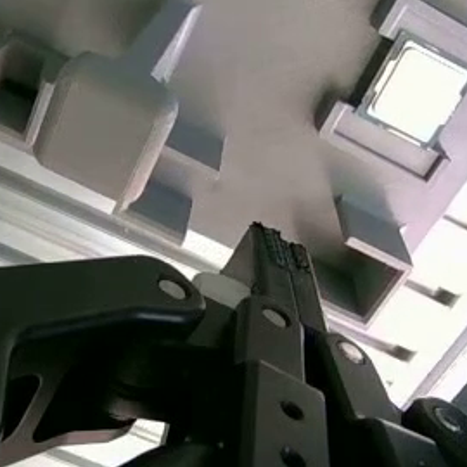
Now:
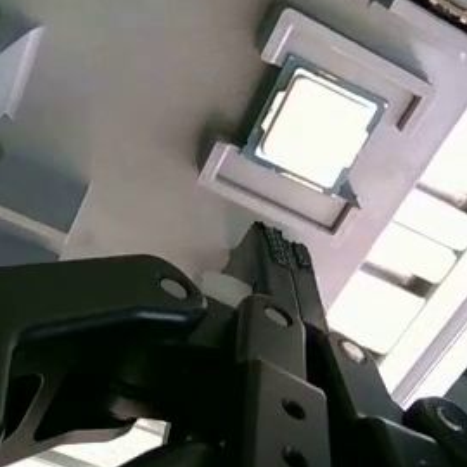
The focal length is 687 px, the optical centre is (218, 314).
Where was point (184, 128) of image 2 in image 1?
[307, 91]
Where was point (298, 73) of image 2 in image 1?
[407, 45]
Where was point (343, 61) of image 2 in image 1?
[444, 35]
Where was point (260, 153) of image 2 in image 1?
[371, 111]
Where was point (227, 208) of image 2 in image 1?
[337, 160]
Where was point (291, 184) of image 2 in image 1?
[394, 138]
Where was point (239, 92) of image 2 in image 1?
[357, 61]
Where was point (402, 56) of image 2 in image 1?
out of view
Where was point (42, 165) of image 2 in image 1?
[187, 121]
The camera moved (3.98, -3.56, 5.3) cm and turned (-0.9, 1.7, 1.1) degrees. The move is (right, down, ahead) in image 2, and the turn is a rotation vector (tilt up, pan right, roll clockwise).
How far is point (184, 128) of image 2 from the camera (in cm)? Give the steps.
Match in image 1: (307, 91)
Lens distortion: small
Corrected for the turn = (307, 91) rotated by (0.9, -1.7, -1.1) degrees = (282, 78)
Disparity in x = 282 − 184 = 98 px
Pixels from centre = 282 − 218 = 64 px
Depth = (focal length × move right − pixels from centre × move ahead) ÷ disparity = (687 × 3.98 − 64 × 5.3) ÷ 98 = (2734.26 − 339.2) ÷ 98 = 2395.06 ÷ 98 = 24.4 cm
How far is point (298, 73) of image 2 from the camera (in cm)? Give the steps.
Match in image 1: (407, 45)
Lens distortion: small
Corrected for the turn = (407, 45) rotated by (0.9, -1.7, -1.1) degrees = (381, 31)
Disparity in x = 381 − 298 = 83 px
Pixels from centre = 381 − 218 = 163 px
Depth = (focal length × move right − pixels from centre × move ahead) ÷ disparity = (687 × 3.98 − 163 × 5.3) ÷ 83 = (2734.26 − 863.9) ÷ 83 = 1870.36 ÷ 83 = 22.5 cm
